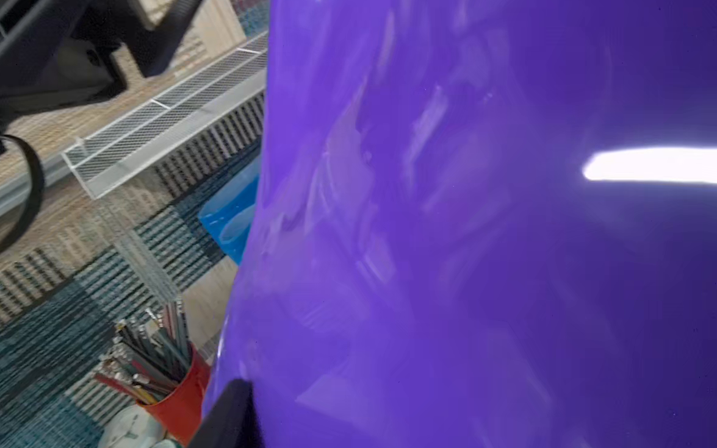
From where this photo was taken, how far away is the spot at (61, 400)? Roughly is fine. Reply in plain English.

The depth of the spot at (61, 400) is 0.64 metres.

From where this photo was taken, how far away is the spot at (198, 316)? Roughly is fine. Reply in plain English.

The depth of the spot at (198, 316) is 0.76 metres.

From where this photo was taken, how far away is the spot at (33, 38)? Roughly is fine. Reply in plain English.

The depth of the spot at (33, 38) is 0.11 metres.

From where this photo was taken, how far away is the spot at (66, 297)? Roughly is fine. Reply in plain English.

The depth of the spot at (66, 297) is 0.60 metres.

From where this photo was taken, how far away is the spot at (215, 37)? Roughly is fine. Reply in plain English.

The depth of the spot at (215, 37) is 0.64 metres.

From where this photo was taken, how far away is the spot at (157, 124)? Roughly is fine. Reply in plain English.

The depth of the spot at (157, 124) is 0.59 metres.

